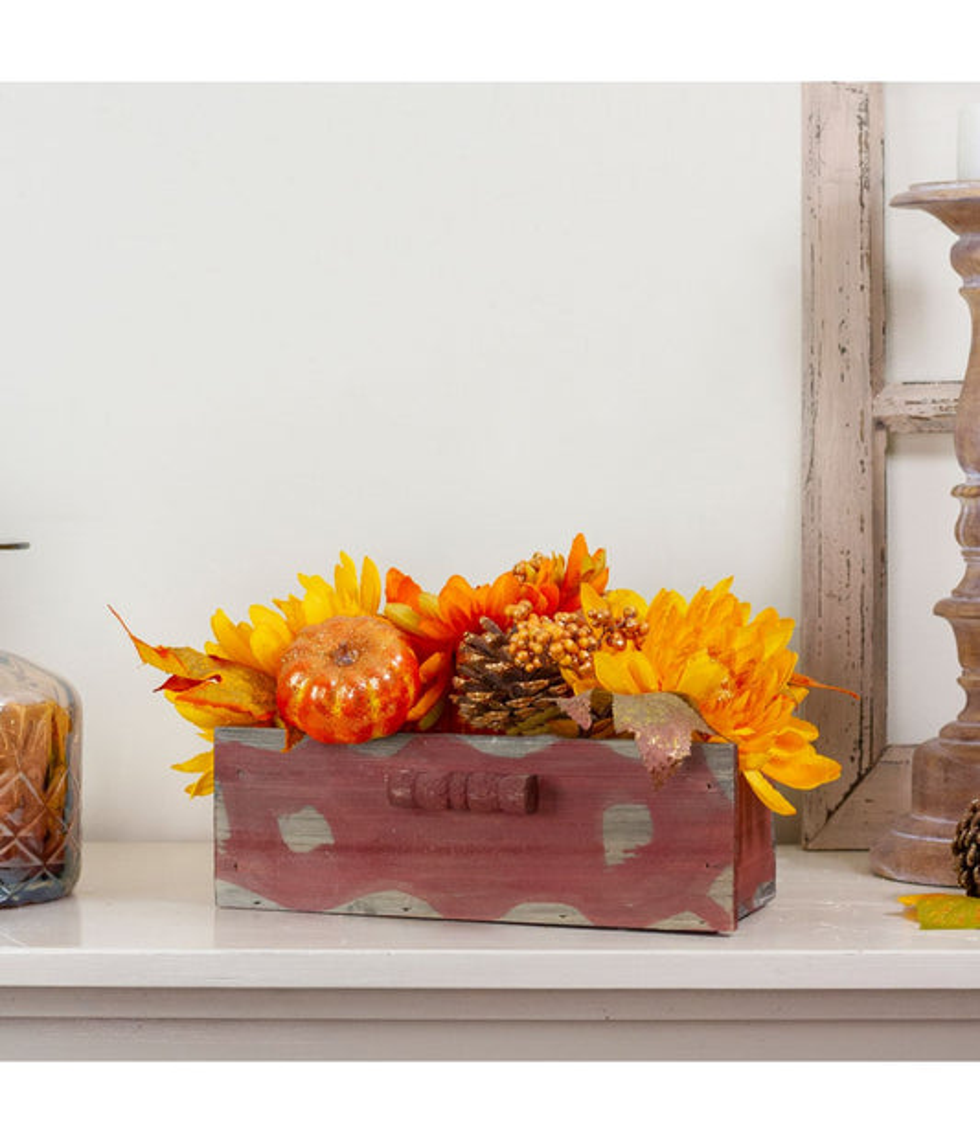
Can u tell how long the floral arrangement is
I need it in centimeters. Number only.
Answer: 31.1
How far does the camera sit from the distressed white wooden frame (centimeters)? Number only.
Answer: 132.1
Could you tell me whether the orange artificial pumpkin would fit into a gap 10 cm wide?
Answer: yes
How long is the yellow sunflower @ (723, 682) (centimeters)? Number only.
Answer: 14.1
